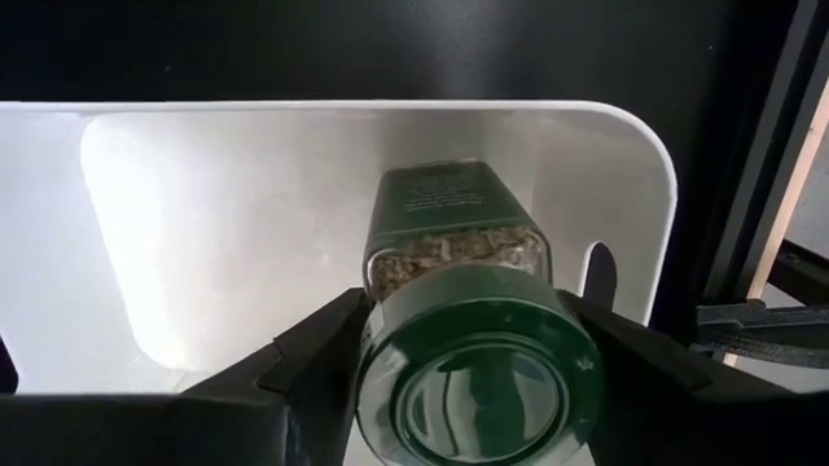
from the fingertips, is the green-topped spice jar at x=463, y=350 under 3 centimetres away
A) No
B) Yes
A
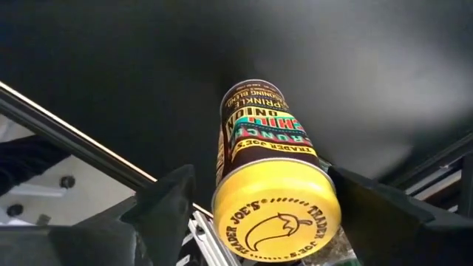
from the fingertips, is the yellow-topped jar at x=275, y=214 under 1 centimetre away
A) Yes
B) No
B
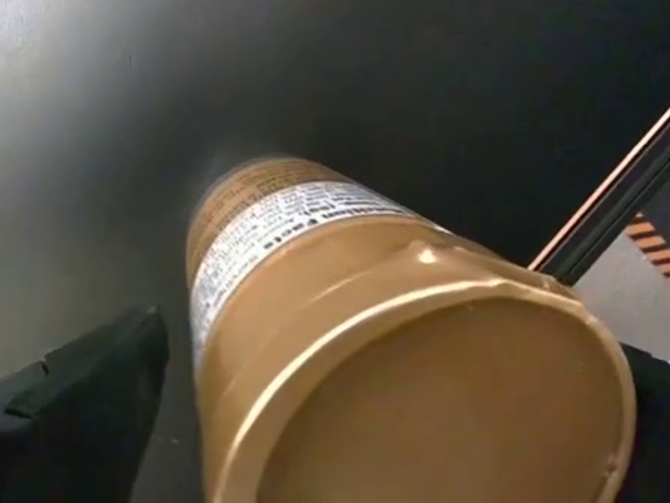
from the fingertips, is the tan-capped spice jar at x=399, y=338 under 2 centimetres away
A) Yes
B) No
B
